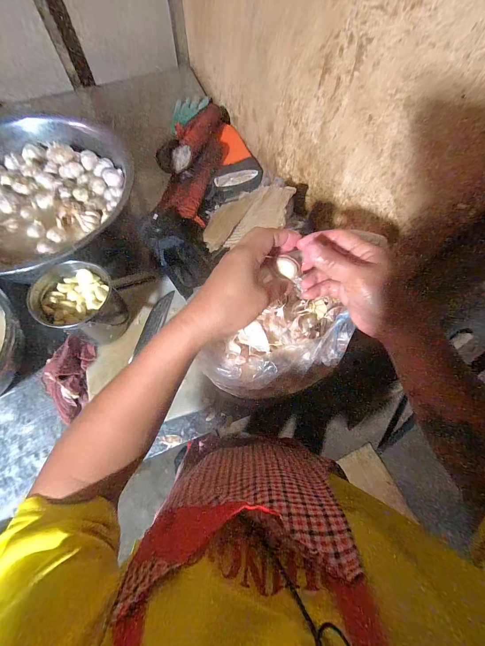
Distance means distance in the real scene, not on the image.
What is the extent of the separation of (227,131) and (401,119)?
595mm

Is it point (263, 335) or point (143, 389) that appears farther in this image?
point (263, 335)

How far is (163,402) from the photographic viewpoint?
25.8 cm

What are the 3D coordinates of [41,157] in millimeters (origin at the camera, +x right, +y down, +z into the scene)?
(-493, -408, 657)

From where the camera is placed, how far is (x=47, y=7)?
0.778 m

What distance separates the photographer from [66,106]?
947mm

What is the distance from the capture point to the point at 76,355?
1.768ft

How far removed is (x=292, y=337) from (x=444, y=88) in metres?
0.306

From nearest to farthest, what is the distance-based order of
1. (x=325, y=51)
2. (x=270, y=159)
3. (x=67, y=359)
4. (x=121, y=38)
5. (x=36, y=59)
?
(x=325, y=51) < (x=67, y=359) < (x=270, y=159) < (x=36, y=59) < (x=121, y=38)

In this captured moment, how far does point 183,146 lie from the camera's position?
0.699 metres

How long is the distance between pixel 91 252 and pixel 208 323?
1.321 ft

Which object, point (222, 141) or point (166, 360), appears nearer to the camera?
point (166, 360)

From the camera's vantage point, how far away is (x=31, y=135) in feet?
2.084

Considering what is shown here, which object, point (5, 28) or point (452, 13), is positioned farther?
point (5, 28)

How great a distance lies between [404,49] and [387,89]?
0.118 feet

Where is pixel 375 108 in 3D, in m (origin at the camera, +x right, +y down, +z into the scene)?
(0.169, -0.274, 0.341)

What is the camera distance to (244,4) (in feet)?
1.796

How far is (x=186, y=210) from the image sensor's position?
2.196 ft

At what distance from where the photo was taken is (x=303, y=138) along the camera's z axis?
0.506 m

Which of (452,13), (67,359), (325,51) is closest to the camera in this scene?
(452,13)

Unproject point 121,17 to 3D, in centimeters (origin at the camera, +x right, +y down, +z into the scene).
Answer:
(-41.9, -105.8, 92.6)

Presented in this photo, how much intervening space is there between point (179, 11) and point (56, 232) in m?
0.912

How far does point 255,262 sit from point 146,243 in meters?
0.431
